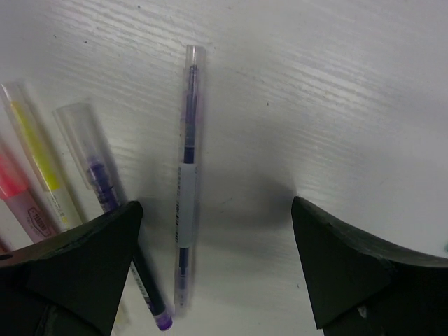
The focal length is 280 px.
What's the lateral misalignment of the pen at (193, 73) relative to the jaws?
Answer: Left: 0.4 in.
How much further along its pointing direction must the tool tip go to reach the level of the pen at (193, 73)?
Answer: 1.3 in.
